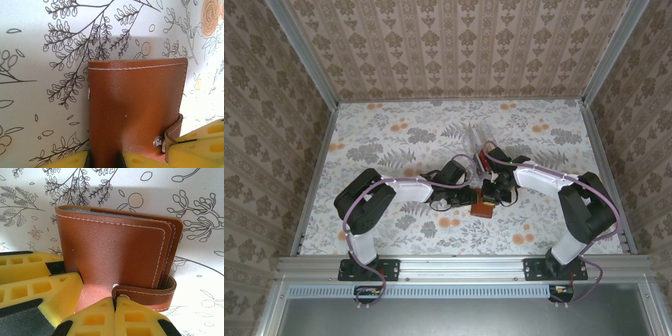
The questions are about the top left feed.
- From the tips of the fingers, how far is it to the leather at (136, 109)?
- 0.032 metres
